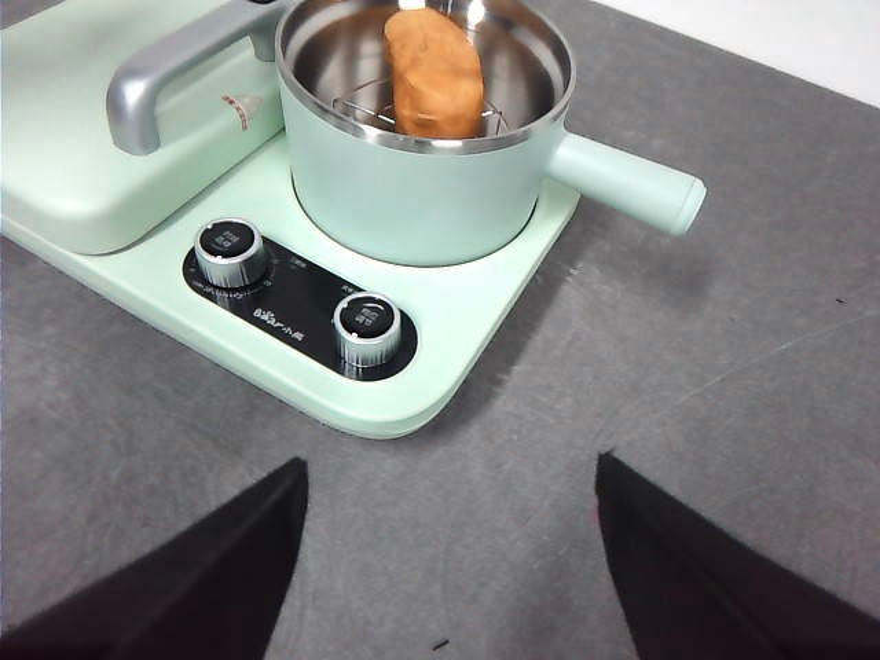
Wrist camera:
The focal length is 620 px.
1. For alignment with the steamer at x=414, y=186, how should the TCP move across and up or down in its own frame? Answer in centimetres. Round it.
Left: 2 centimetres, up: 3 centimetres.
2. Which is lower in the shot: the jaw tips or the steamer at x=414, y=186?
The jaw tips.
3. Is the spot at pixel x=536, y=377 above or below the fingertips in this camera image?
Above.
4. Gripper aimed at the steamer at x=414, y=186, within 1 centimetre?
No.
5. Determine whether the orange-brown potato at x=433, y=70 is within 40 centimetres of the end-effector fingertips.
Yes.
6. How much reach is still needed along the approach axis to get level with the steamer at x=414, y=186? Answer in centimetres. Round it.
20 centimetres.
